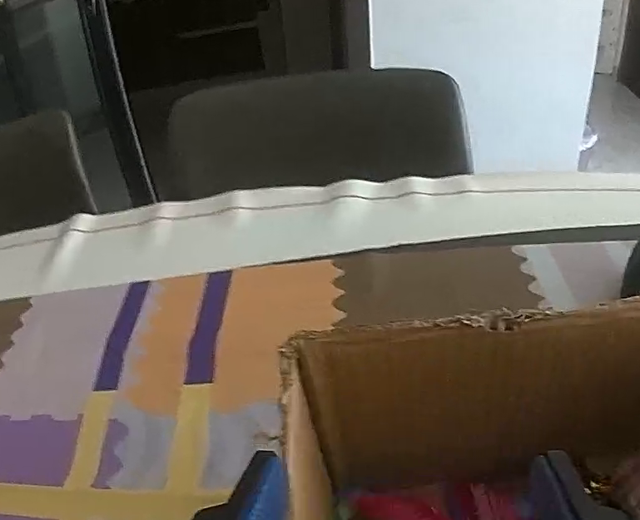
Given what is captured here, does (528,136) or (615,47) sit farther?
(615,47)

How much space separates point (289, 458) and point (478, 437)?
128mm

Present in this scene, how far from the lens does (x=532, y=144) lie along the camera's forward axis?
1.349 m

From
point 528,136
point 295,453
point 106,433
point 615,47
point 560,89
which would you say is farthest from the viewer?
point 615,47

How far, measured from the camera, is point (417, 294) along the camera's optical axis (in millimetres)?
430

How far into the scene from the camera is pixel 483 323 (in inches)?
7.67

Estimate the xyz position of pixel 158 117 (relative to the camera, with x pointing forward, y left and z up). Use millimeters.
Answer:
(2865, 972, 853)

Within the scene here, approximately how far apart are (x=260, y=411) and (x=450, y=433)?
15.9cm

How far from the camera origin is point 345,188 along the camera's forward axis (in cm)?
57.3

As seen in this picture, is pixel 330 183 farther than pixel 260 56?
No

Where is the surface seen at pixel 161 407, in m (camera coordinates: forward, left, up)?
(0.368, 0.125, -0.108)

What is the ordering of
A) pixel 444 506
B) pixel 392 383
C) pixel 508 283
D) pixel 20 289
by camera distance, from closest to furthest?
pixel 392 383, pixel 444 506, pixel 508 283, pixel 20 289

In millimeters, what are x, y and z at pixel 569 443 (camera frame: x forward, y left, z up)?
(253, -141, -103)

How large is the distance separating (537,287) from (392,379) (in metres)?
0.262

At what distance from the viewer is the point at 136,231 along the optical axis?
574 millimetres

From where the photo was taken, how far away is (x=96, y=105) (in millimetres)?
1431

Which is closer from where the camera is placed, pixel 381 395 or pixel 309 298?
pixel 381 395

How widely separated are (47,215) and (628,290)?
2.519 feet

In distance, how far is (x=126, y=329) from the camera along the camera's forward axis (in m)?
0.443

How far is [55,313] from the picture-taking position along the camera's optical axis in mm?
479

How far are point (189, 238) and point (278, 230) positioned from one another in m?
0.099

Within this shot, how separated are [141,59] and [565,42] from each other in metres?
2.761

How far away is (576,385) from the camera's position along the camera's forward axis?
21.9cm
